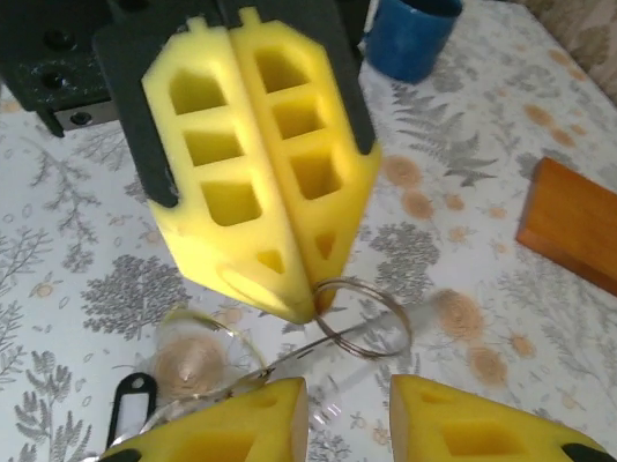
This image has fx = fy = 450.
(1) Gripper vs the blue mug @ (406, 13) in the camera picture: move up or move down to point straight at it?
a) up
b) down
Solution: a)
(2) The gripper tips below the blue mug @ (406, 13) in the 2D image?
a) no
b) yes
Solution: b)
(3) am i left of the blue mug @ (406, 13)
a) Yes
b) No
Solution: a)
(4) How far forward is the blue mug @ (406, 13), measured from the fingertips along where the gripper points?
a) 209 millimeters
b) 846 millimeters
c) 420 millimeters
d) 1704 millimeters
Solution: c)
